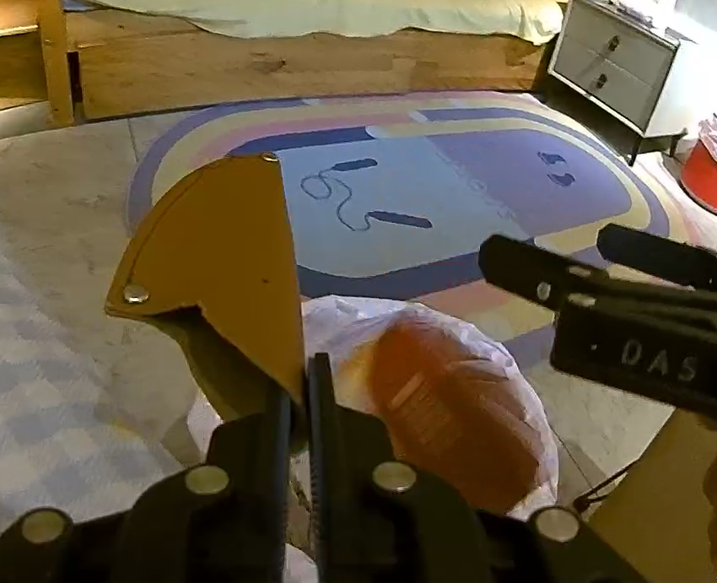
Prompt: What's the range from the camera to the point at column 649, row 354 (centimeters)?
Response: Roughly 11.4 centimeters.

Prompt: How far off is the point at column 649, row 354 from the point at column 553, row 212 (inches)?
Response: Looks like 45.1 inches.

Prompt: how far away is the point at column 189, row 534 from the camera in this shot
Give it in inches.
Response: 2.7 inches or so.

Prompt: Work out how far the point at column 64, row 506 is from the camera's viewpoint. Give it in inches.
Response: Approximately 6.0 inches.

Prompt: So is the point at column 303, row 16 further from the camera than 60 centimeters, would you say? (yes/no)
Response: yes

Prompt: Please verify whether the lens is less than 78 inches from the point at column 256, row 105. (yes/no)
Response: yes

